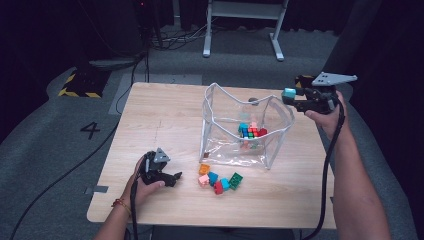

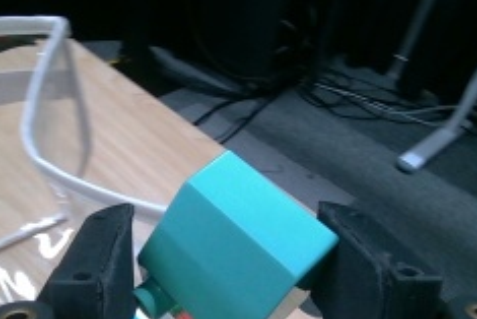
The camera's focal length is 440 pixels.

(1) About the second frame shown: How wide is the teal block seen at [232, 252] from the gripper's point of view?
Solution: Around 2.9cm
